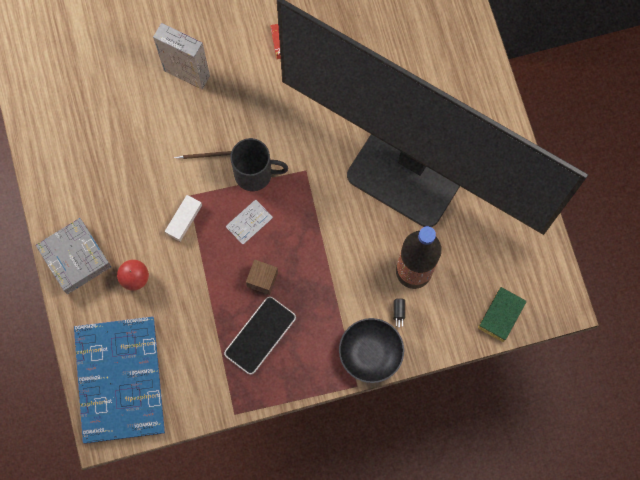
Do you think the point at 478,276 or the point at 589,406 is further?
the point at 589,406

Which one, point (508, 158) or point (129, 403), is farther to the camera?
point (129, 403)

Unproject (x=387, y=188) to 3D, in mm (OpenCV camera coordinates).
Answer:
(142, -108, 2496)

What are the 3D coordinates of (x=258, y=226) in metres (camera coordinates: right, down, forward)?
(-0.129, -0.028, 2.483)

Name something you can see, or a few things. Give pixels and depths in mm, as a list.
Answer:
- phone (260,335): 2418 mm
- box (73,256): 2427 mm

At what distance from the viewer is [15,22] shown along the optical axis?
2596 mm

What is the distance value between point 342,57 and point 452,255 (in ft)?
1.796

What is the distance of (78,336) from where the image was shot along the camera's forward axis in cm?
241.3

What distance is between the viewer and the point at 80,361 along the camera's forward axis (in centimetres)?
240.0

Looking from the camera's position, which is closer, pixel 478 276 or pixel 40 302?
pixel 478 276

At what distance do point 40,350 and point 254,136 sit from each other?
1.066m

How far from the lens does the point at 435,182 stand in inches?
98.43

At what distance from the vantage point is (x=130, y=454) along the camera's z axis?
2367 millimetres

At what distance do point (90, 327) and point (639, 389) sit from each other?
5.134ft

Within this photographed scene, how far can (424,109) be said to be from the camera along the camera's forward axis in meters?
2.131

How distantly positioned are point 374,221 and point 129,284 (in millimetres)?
524

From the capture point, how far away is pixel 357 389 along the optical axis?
2401mm

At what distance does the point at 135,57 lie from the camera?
257.7cm
